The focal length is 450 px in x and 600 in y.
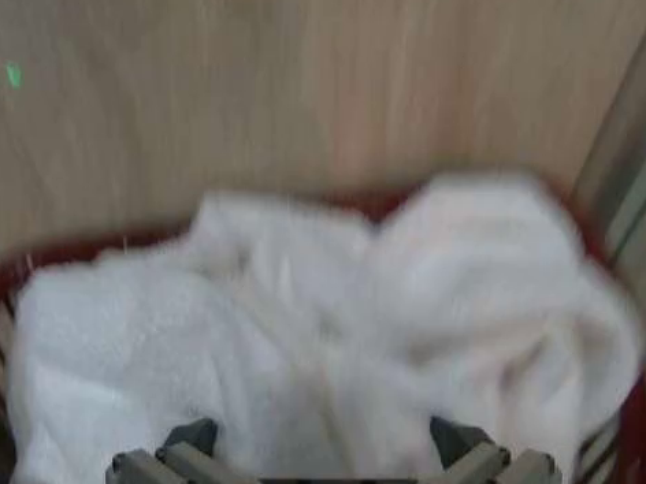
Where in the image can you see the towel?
(326, 360)

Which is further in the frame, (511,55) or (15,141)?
(511,55)

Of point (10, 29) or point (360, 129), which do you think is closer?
point (10, 29)

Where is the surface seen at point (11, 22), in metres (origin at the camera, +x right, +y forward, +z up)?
(-0.148, 0.208, 0.078)

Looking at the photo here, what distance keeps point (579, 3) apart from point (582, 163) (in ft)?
0.358

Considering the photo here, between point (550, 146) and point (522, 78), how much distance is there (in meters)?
0.061

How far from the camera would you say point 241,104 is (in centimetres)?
26.1

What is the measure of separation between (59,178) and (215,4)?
4.72 inches

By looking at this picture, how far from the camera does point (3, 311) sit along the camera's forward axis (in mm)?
259

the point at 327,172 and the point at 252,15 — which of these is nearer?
the point at 252,15

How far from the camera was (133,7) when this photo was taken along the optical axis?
0.719 feet

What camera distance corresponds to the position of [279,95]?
0.866 feet

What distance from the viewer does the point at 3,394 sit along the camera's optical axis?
247 millimetres

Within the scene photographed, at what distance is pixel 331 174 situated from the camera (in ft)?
0.994

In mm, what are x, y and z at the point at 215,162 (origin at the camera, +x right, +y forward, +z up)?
(-67, 276, 37)

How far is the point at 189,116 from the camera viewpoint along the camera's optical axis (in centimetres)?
25.6

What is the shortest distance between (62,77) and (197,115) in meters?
0.070

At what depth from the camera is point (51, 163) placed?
24.8 cm
